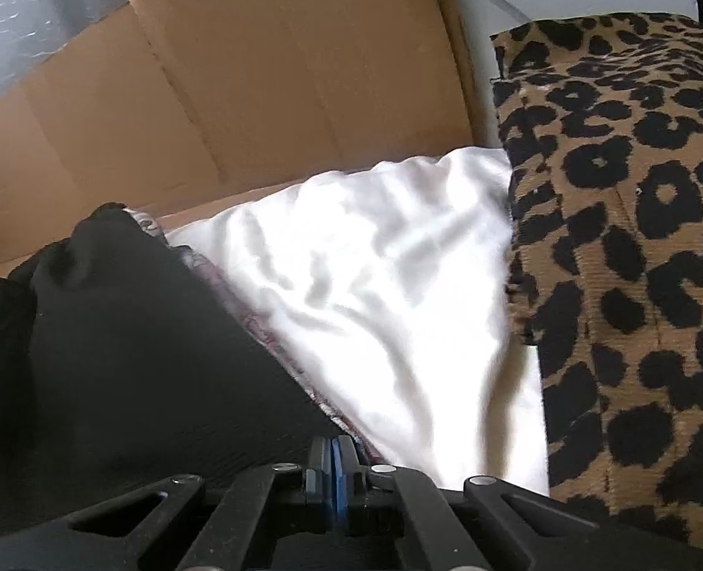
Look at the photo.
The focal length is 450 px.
How far is pixel x=42, y=226 from where the picture was taken in inches? -> 21.1 inches.
Is there a white sheet in view? Answer yes or no. -> Yes.
